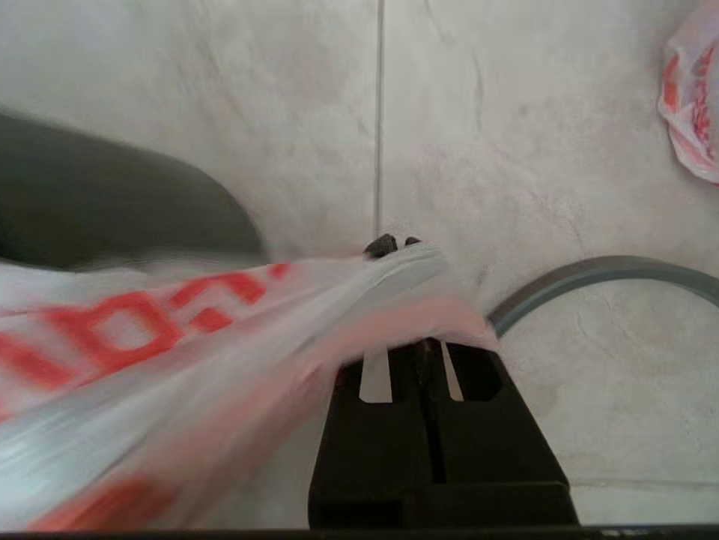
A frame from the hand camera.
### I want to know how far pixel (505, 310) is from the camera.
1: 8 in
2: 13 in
2

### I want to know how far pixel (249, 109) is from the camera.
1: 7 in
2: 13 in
2

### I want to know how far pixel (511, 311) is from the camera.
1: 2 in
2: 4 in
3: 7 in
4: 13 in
4

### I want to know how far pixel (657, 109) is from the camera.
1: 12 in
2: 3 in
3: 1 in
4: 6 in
1

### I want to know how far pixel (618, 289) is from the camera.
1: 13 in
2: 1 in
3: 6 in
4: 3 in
1

